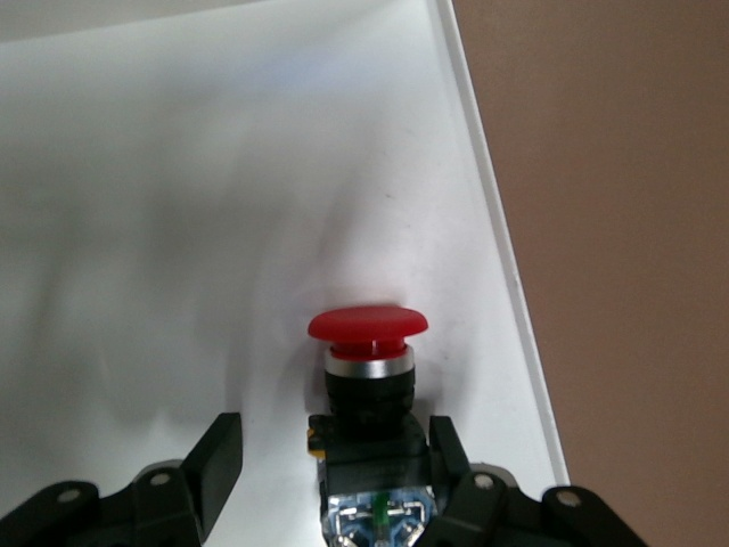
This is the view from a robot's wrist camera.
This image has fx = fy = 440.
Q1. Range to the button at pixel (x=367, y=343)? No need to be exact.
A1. Close to 0.15 m.

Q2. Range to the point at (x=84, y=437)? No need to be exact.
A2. Close to 0.17 m.

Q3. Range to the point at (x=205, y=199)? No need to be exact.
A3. Close to 0.17 m.

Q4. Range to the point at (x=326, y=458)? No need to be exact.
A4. Close to 0.15 m.

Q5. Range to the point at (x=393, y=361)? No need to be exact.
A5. Close to 0.15 m.

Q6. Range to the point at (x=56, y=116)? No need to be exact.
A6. Close to 0.17 m.

